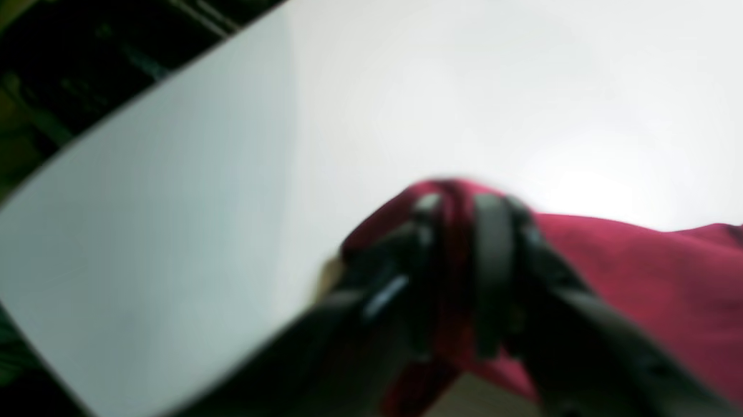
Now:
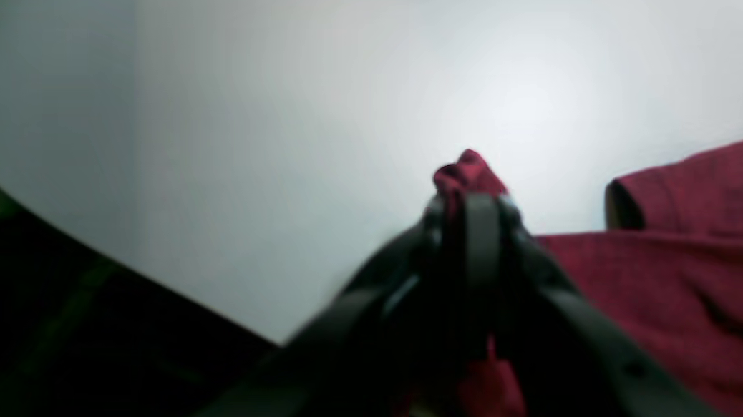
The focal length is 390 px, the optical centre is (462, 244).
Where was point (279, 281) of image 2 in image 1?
out of view
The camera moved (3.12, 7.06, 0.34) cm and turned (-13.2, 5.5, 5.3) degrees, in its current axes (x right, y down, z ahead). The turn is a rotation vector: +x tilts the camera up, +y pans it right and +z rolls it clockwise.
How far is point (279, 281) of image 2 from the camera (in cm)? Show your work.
Same point in image 1: out of view, so can't triangulate
Estimated depth ~ 15.4 cm
